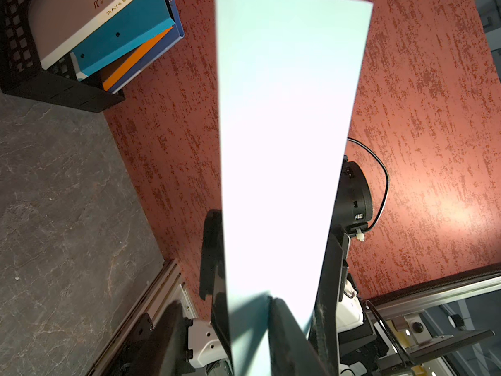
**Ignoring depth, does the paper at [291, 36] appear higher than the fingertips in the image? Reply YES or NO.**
YES

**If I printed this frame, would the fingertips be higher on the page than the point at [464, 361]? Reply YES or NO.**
YES

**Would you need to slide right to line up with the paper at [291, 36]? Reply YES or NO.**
YES

